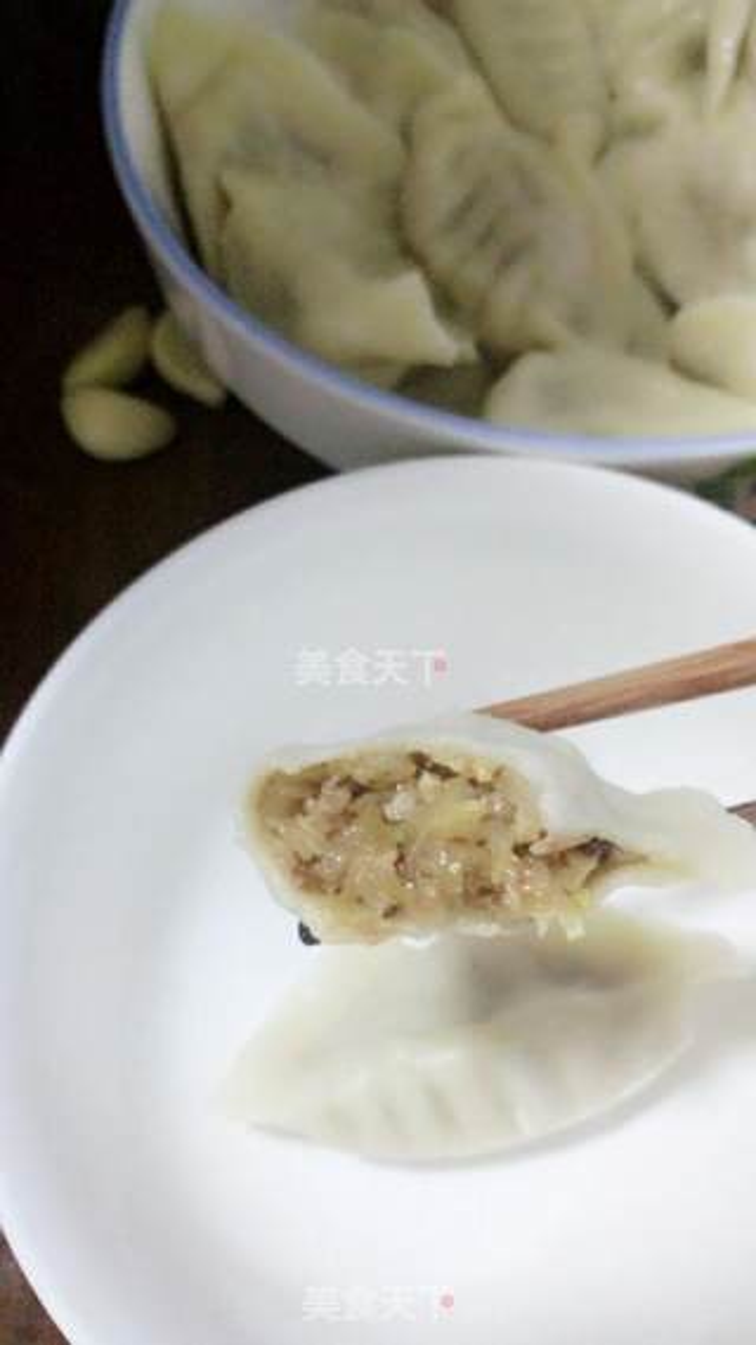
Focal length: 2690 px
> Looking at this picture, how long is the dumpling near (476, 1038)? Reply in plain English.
Probably 3 inches.
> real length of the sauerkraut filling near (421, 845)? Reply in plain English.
It comes to about 2 inches.
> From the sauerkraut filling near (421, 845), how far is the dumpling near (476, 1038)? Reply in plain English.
They're about 2 inches apart.
